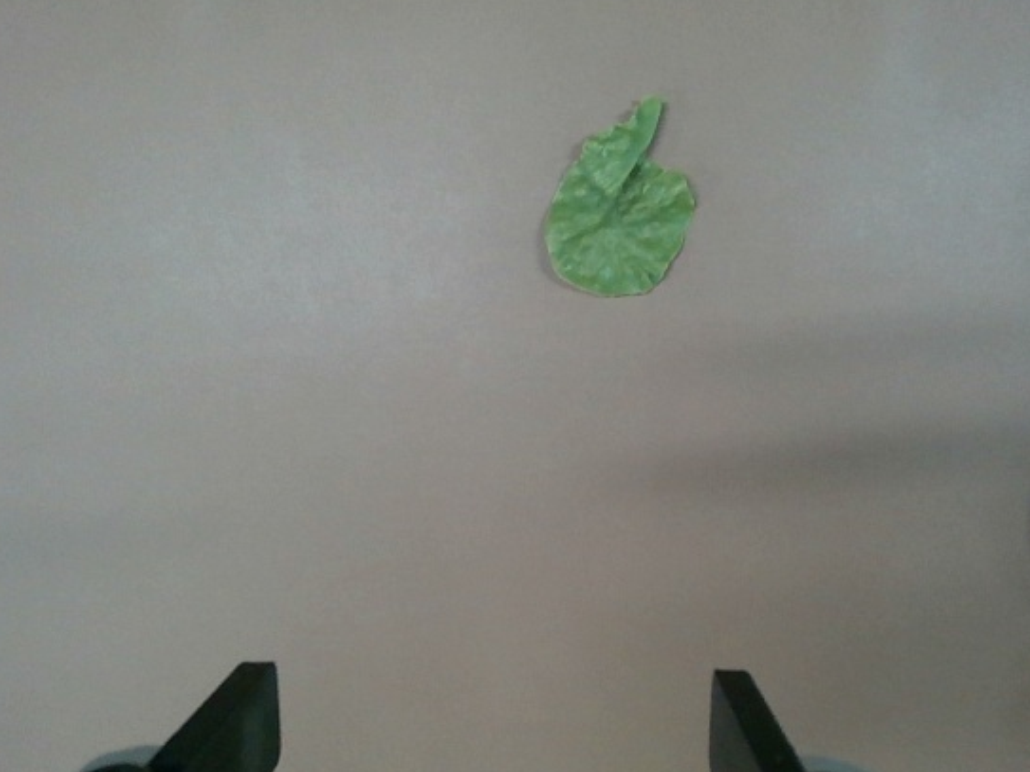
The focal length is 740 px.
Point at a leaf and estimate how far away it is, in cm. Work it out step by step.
Position in the image: (619, 219)
Edge pixels: (570, 169), (687, 228)
Size in pixels = sqrt((687 - 570)**2 + (228 - 169)**2) = 131 px
Real size ~ 9.9 cm
Distance from the camera = focal length * real size / size in pixels = 740 * 9.9 / 131 = 55.9 cm
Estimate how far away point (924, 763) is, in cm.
63.7
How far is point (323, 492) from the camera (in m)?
0.610
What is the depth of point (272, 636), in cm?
63.5
